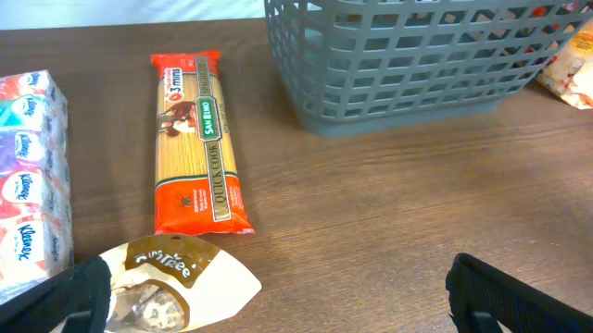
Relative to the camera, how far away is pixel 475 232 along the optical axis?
0.327 metres

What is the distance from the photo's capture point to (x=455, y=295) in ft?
0.301

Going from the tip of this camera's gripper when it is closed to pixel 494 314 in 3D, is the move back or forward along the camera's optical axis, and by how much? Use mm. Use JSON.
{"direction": "back", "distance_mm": 20}

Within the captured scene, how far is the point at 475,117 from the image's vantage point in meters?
0.454

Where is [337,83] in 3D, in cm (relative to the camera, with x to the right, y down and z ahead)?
(4.5, -9.1, 33.0)

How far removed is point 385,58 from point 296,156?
15.1cm

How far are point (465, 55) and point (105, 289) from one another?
38.2cm

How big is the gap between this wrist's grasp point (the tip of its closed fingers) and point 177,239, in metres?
0.168

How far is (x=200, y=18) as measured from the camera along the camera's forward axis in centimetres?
58.3

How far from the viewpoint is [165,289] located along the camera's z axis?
8.44 inches

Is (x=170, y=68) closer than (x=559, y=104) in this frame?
Yes

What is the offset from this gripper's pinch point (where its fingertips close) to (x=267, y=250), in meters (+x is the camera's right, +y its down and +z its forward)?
(-0.028, 0.048, 0.201)

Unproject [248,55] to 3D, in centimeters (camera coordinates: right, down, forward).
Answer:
(-8.2, -19.2, 51.5)

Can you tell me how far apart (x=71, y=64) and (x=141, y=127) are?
196mm

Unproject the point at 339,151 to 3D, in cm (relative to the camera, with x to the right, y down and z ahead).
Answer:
(5.5, -2.0, 38.7)

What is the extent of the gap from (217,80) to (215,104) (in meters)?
0.058

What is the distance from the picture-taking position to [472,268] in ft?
0.275

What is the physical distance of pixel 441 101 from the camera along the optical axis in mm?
391

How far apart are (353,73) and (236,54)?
280mm

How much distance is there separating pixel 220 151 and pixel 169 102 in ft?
0.348

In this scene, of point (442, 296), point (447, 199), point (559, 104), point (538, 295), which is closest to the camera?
point (538, 295)

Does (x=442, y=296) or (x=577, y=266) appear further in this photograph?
(x=577, y=266)

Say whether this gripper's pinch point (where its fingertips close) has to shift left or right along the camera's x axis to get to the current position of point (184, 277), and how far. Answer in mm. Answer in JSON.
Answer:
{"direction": "left", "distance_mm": 82}

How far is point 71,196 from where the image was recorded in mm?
316

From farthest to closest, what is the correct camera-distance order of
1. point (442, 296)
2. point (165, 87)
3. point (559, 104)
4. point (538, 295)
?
1. point (559, 104)
2. point (165, 87)
3. point (442, 296)
4. point (538, 295)

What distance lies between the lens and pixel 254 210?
0.323m

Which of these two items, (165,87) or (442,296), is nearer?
(442,296)
